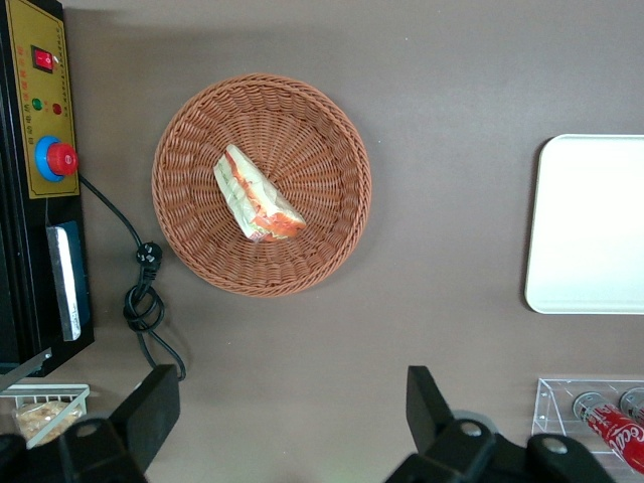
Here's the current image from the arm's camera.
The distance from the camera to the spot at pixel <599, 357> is 24.1 inches.
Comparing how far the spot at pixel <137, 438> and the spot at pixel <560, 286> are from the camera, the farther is the spot at pixel <560, 286>.
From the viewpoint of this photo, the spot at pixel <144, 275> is 22.9 inches away.
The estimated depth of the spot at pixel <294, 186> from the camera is 22.0 inches.
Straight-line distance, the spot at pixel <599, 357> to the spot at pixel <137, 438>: 27.8 inches.
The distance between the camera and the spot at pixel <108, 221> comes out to 23.0 inches.
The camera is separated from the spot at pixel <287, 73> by 21.3 inches.
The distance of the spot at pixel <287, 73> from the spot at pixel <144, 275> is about 14.1 inches.
